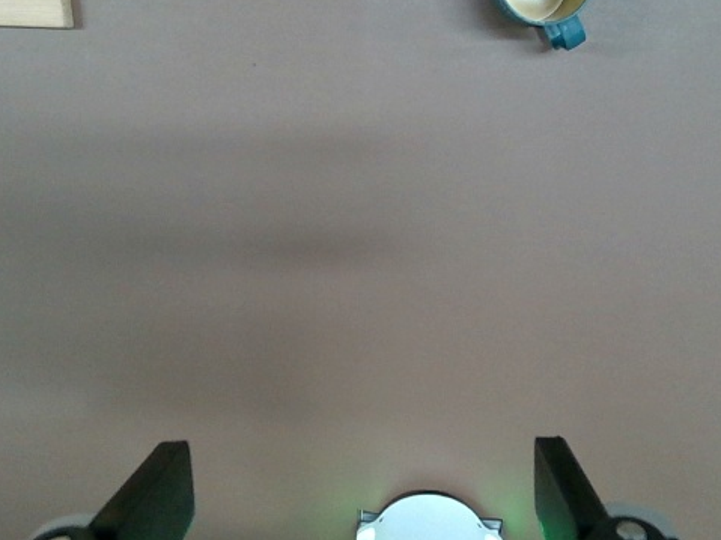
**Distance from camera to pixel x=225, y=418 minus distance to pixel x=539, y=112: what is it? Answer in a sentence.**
Pixel x=225, y=418 is 18.6 cm farther back.

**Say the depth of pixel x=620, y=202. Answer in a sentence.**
Its depth is about 59.0 cm.

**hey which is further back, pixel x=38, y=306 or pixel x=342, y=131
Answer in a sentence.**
Pixel x=38, y=306 lies farther out.

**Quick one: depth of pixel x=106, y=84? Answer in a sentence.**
The camera is 61.8 cm from pixel x=106, y=84.

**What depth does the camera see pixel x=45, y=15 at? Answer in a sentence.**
The depth is 58.6 cm.

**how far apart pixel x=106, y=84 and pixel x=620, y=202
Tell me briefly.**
55.4 cm

